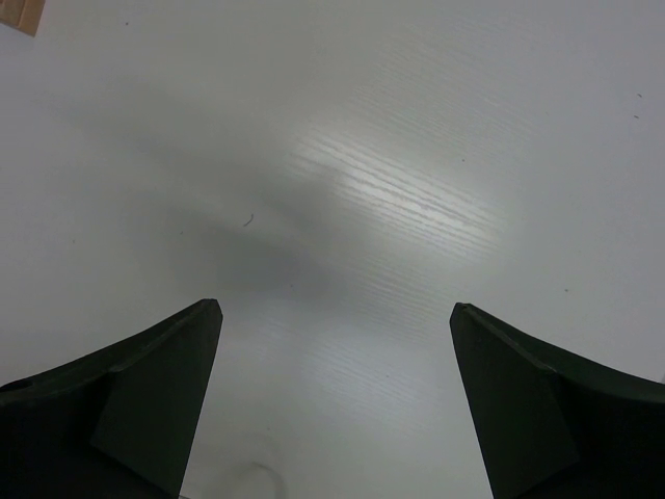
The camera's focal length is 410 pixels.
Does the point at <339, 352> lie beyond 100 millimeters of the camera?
Yep.

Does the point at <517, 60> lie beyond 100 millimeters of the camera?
Yep.

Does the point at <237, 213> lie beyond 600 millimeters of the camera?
Nope.

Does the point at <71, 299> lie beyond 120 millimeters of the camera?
Yep.

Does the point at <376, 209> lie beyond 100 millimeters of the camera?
Yep.

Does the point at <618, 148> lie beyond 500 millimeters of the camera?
Nope.

